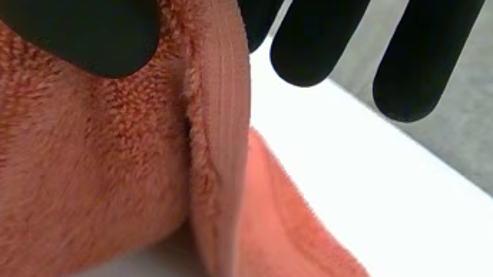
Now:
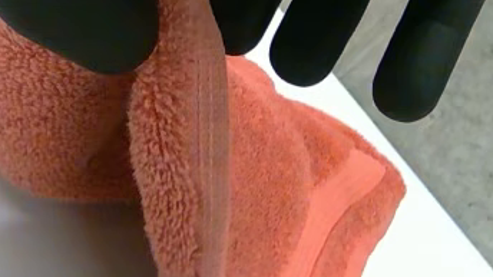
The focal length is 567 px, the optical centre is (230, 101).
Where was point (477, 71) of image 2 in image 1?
out of view
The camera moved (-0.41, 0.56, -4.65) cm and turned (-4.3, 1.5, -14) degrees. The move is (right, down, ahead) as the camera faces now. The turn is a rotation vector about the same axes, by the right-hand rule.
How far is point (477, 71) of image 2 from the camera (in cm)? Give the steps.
In image 1: out of view, so can't triangulate
Depth by eye ≈ 60.7 cm
